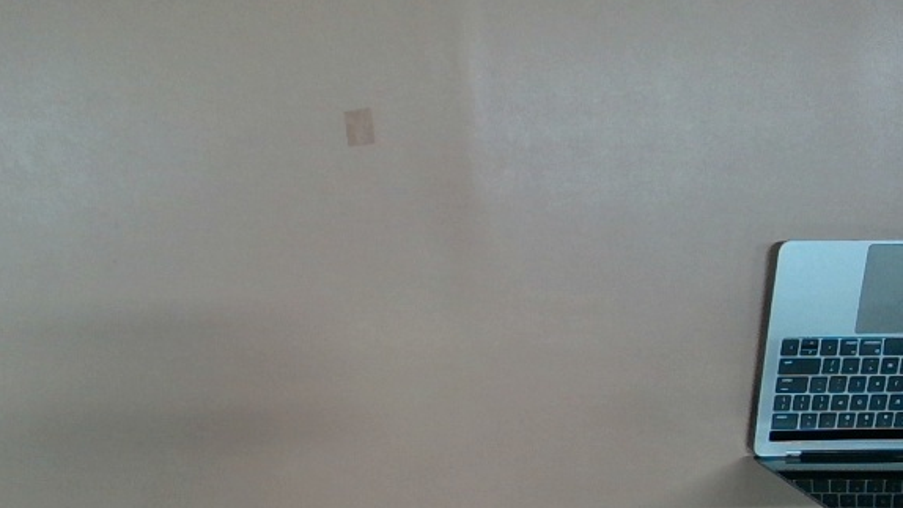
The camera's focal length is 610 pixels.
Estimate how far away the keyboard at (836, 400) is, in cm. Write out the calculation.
Real size ≈ 10.3 cm
Endpoints: (836, 337), (836, 439)
Size in the image = 439 − 337 = 102 px
Depth = focal length × real size ÷ size in the image = 610 × 10.3 ÷ 102 = 61.6 cm
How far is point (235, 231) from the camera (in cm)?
54.9
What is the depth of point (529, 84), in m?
0.525
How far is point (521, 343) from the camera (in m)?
0.574
